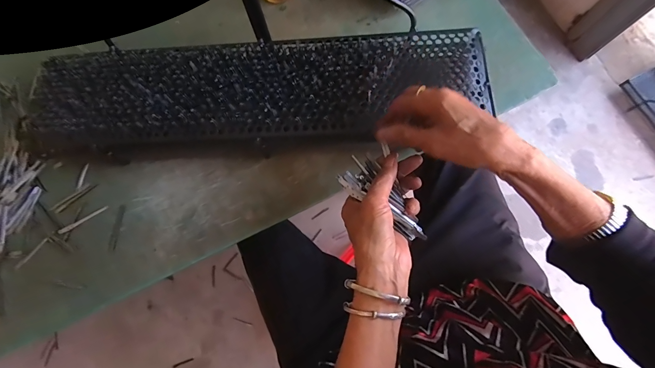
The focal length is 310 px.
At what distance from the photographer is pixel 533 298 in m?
0.378

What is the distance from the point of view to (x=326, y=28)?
51.5 centimetres

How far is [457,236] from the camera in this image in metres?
0.518

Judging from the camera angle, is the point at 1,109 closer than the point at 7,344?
No

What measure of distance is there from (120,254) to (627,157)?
1.544 meters

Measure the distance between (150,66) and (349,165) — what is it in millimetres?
298

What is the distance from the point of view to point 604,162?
1.118 metres

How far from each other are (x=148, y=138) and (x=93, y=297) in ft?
0.760

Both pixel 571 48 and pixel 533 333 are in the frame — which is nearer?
pixel 533 333

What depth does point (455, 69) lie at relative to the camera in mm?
412

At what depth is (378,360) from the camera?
0.272 metres

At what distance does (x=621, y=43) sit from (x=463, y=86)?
1324 mm

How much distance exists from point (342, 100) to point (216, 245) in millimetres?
263

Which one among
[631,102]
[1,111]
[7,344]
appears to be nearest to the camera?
[7,344]

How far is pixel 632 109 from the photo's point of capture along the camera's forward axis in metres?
1.120

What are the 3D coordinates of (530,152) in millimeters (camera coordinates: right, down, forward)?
(179, -27, 271)

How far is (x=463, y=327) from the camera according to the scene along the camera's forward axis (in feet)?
1.121

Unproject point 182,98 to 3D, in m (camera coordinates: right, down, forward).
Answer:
(-0.184, -0.108, 0.389)

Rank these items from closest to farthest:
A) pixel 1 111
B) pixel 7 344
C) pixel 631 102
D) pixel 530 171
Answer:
1. pixel 530 171
2. pixel 7 344
3. pixel 1 111
4. pixel 631 102

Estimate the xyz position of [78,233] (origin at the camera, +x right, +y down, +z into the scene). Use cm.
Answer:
(-35.9, 7.2, 44.4)

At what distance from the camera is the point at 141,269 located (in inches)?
17.02

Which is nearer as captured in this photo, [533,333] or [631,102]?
[533,333]

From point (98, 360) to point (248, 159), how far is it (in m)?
0.983
